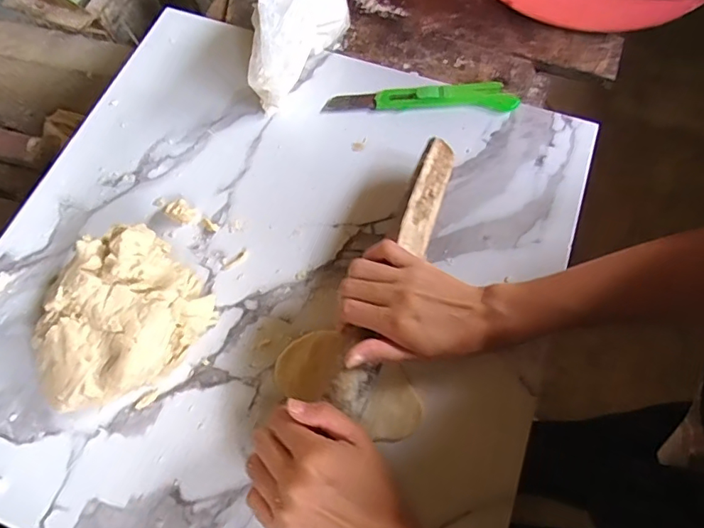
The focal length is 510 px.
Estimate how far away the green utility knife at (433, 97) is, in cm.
51.9
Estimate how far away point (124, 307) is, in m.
0.358
